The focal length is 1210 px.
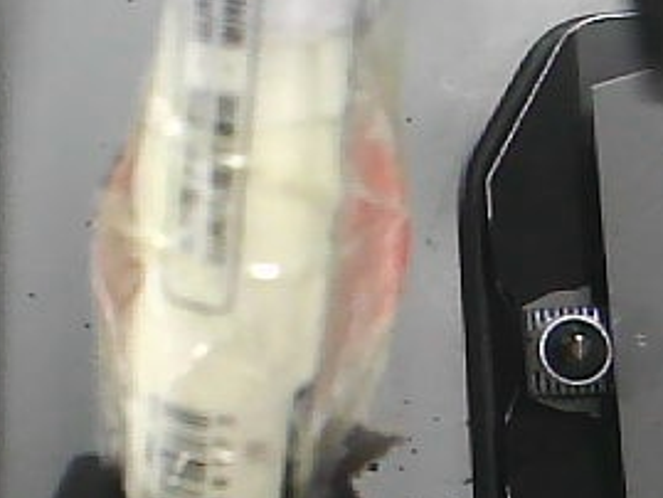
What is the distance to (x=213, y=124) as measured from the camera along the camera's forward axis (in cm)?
8.7

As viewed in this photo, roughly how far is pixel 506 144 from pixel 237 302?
0.860 m

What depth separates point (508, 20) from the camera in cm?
109.1

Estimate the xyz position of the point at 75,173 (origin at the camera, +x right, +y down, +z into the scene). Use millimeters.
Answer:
(-232, -68, 1084)

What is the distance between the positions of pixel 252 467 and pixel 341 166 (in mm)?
25

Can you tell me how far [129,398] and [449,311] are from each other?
965mm

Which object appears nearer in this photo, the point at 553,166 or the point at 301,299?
the point at 301,299

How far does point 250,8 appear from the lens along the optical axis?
8.4 centimetres

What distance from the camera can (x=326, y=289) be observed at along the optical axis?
0.312 ft

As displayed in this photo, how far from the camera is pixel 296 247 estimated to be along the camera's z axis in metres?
0.091

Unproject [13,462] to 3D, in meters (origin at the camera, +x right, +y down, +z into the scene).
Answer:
(-0.279, 0.187, 1.053)

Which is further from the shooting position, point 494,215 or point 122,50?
point 122,50

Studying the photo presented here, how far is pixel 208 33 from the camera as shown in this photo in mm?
85

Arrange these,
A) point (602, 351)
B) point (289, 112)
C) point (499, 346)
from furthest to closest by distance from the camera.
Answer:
point (499, 346)
point (602, 351)
point (289, 112)

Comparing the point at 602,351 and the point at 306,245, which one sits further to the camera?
the point at 602,351

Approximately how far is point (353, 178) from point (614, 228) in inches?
30.78

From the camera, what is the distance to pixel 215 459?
0.095m

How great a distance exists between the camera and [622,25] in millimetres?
937

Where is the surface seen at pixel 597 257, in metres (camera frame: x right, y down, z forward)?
(0.189, 0.006, 0.897)

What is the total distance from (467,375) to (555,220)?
7.13 inches

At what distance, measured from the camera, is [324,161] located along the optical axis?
0.295ft

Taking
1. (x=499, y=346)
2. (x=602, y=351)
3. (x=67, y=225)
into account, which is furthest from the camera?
(x=67, y=225)
